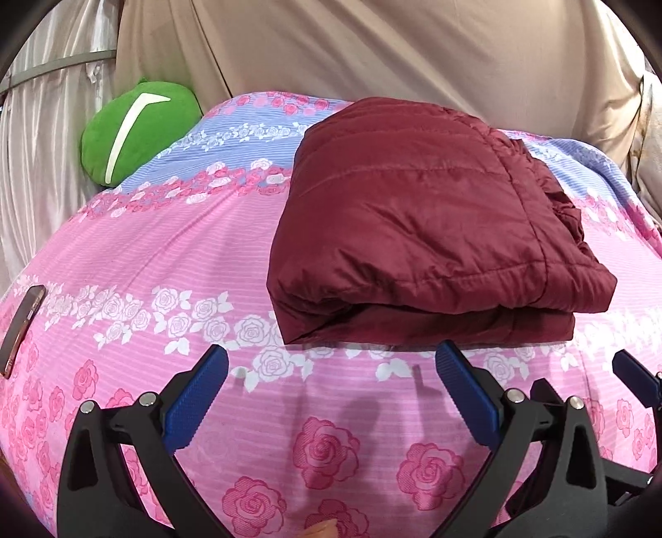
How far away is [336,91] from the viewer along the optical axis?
512mm

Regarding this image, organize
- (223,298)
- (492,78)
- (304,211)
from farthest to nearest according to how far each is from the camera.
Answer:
(492,78)
(223,298)
(304,211)

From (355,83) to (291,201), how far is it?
0.518 meters

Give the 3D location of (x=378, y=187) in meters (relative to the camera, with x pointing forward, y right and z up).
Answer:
(0.130, 0.025, 0.044)

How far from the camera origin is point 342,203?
5.08 inches

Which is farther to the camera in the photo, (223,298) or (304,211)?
(223,298)

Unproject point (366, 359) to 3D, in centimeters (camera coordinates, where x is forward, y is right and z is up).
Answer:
(15.8, 2.3, -5.8)

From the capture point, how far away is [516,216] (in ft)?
0.365

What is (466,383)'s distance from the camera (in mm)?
81

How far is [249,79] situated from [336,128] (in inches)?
20.53

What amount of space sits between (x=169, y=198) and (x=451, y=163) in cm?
41.9

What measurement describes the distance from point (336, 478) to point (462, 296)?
11.7cm

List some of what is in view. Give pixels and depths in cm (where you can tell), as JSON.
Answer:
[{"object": "green plush cushion", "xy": [137, 133], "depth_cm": 44.7}, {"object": "pink floral bed cover", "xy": [174, 248], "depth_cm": 24.3}, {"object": "dark red quilted jacket", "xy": [422, 215], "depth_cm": 11.5}, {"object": "phone", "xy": [21, 327]}]

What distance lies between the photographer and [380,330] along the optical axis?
0.145 metres

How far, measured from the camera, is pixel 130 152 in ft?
1.491

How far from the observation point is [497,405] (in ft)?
0.202

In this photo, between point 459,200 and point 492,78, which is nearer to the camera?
point 459,200

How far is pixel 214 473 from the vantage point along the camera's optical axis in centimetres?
10.2
